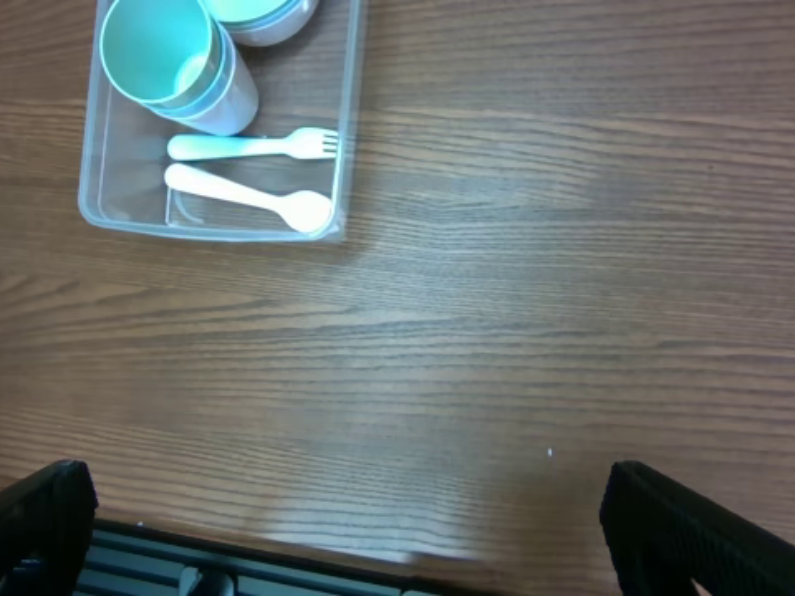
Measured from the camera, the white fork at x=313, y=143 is 42.4cm away.
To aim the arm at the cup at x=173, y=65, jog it 12.3cm left and 6.2cm up.
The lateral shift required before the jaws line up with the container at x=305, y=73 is 3.1cm left.
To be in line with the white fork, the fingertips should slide 2.3cm left.
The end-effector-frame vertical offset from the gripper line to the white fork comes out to 0.5cm up.
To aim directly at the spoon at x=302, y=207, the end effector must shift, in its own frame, down.
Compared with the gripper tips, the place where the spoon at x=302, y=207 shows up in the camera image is higher.
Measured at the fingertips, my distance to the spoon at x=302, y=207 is 34.9cm.
